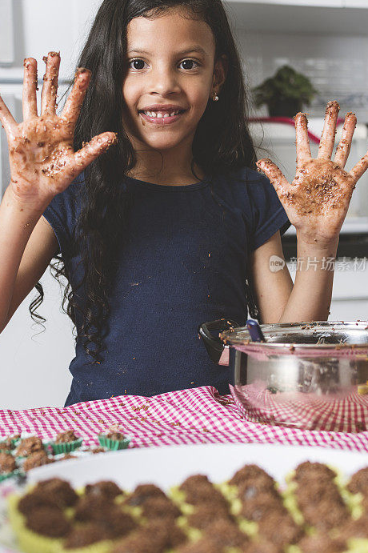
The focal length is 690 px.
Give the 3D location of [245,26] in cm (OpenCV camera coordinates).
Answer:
(22, -90, 246)

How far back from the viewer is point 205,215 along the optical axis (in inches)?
48.0

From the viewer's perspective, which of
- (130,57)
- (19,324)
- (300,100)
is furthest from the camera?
(300,100)

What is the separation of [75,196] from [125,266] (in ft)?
0.49

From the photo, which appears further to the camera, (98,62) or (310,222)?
(98,62)

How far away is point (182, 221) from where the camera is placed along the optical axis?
1198 millimetres

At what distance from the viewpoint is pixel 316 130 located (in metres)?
2.09

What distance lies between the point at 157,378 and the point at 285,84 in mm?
1537

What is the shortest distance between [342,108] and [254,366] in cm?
224

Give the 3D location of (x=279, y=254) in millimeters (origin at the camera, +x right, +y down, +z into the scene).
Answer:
(177, -41, 1280)

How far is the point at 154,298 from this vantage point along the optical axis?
113 centimetres

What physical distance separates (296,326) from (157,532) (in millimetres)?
459

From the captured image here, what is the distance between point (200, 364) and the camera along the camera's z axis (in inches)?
44.7

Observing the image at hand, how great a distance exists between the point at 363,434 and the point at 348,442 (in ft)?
0.11

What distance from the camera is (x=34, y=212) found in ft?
2.78

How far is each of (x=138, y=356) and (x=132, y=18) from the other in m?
0.53

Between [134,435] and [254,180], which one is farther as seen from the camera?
[254,180]

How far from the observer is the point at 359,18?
246cm

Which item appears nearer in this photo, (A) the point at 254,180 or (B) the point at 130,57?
(B) the point at 130,57

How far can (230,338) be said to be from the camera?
2.27 feet

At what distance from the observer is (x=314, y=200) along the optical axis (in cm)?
89

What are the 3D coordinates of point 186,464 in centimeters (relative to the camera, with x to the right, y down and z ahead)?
(0, 14, 50)

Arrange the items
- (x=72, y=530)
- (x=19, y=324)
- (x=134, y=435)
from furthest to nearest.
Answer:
1. (x=19, y=324)
2. (x=134, y=435)
3. (x=72, y=530)
